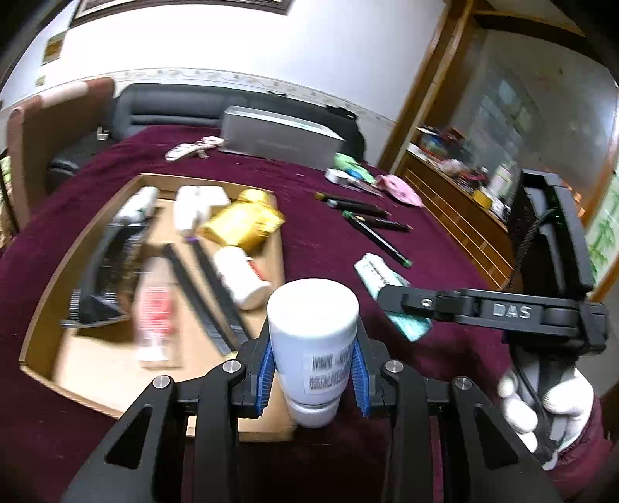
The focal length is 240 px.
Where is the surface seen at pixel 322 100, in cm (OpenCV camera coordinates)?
(9.2, -121.6, 148.2)

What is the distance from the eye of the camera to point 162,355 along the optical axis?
144 mm

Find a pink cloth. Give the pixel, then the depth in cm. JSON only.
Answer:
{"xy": [399, 190], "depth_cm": 60.1}

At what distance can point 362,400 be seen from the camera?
70 mm

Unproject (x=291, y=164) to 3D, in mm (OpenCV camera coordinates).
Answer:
(-45, -237, 542)

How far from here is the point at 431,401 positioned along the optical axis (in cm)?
6.1

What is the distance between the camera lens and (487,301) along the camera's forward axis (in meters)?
0.10

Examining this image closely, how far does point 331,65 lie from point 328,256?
1734 mm

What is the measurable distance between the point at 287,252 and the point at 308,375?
0.22 m

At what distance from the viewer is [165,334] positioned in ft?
0.50

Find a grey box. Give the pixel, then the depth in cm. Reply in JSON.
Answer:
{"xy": [277, 134], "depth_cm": 48.1}

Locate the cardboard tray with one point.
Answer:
[43, 306]

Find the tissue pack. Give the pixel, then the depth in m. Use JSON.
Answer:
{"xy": [381, 277], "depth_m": 0.179}

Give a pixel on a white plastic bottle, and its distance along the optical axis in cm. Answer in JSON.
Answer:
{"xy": [315, 337], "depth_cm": 8.0}

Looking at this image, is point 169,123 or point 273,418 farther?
point 169,123

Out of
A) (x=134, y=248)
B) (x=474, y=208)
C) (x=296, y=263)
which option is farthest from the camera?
(x=474, y=208)

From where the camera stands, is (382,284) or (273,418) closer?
(273,418)

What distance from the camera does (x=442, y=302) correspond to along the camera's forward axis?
128mm

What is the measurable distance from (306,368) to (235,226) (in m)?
0.19

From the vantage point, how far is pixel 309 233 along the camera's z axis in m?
0.35

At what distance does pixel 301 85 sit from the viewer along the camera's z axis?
137.2 centimetres

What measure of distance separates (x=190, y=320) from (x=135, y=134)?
600mm
